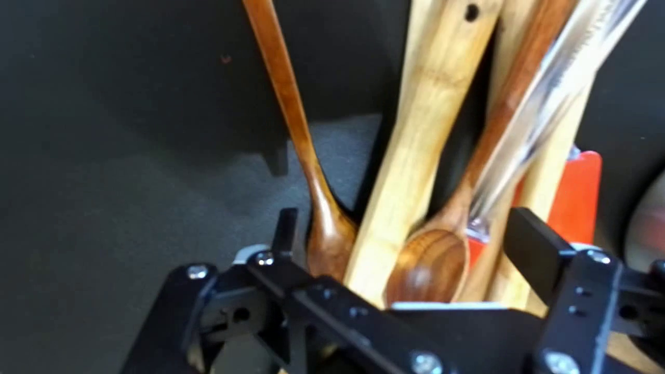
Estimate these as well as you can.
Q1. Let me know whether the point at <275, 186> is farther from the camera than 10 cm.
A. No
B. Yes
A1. B. Yes

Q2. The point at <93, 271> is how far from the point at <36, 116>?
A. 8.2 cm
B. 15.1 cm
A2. A. 8.2 cm

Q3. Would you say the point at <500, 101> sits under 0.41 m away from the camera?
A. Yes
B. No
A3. A. Yes

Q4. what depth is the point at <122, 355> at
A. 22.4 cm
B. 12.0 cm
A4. A. 22.4 cm

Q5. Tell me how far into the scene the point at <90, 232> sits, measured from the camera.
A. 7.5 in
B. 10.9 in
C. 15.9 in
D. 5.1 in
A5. A. 7.5 in

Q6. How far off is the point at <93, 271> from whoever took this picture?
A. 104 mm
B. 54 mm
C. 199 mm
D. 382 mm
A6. C. 199 mm

